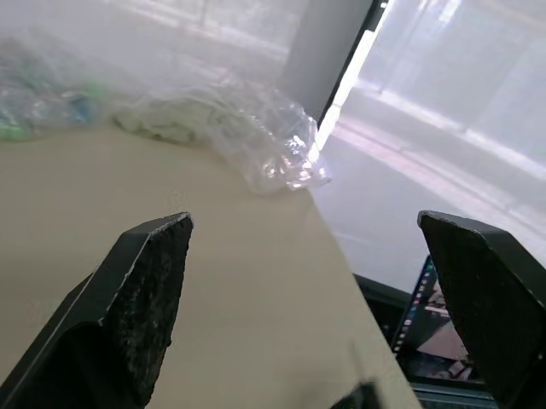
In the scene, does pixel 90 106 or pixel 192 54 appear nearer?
pixel 90 106

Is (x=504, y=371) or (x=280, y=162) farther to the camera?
(x=280, y=162)

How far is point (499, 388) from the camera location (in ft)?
0.222

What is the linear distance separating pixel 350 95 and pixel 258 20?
0.270m

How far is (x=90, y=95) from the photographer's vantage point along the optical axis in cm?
46.3

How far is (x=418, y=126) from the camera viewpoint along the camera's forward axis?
80.8 cm

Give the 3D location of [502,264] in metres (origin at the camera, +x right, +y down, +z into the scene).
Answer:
(0.046, 0.012, 0.067)

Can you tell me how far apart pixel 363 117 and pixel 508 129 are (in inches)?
13.74

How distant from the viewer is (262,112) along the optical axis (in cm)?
55.2

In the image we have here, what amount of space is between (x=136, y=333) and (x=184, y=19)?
2.159 feet

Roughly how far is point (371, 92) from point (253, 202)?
0.481 m

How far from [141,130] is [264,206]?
205 mm

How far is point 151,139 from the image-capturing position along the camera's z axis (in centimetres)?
48.6

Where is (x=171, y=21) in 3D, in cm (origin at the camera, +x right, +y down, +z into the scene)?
(-18.2, -32.8, 59.7)

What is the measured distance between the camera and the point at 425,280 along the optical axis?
0.528 meters

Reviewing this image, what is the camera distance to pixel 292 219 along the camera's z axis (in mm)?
467

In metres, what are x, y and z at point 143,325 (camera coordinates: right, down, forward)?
(-0.026, 0.025, 0.068)

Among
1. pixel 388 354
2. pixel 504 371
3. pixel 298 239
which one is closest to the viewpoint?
pixel 504 371

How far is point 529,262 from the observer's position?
0.218ft

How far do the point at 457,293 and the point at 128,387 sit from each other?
0.076 m

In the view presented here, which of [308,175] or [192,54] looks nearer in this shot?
[308,175]

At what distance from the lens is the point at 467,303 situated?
3.06 inches

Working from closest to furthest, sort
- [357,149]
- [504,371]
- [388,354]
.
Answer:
1. [504,371]
2. [388,354]
3. [357,149]
